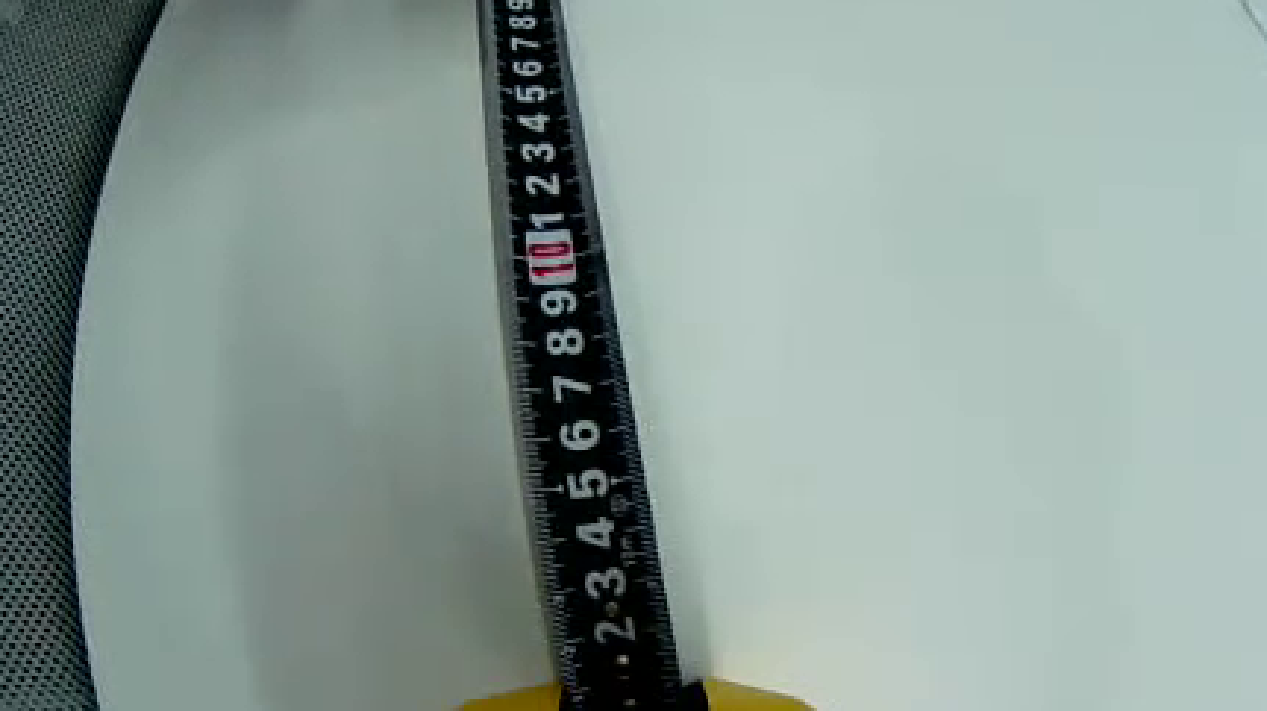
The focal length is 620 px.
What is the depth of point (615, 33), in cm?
16.4
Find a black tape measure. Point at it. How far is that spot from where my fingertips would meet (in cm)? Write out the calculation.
Where the fingertips would meet: pixel (656, 675), depth ≈ 12.5 cm
Black tape measure: pixel (586, 495), depth ≈ 11.9 cm
Forward = object depth - fingertip depth = 11.9 - 12.5 = -0.6 cm
Right of the fingertips ≈ -1.4 cm
Down from the fingertips ≈ -4.2 cm
Total distance = sqrt(forward^2 + right^2 + down^2) = sqrt((-0.6)^2 + (-1.4)^2 + (-4.2)^2) = 4.5 cm
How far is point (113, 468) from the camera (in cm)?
14.6
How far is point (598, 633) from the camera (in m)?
0.113
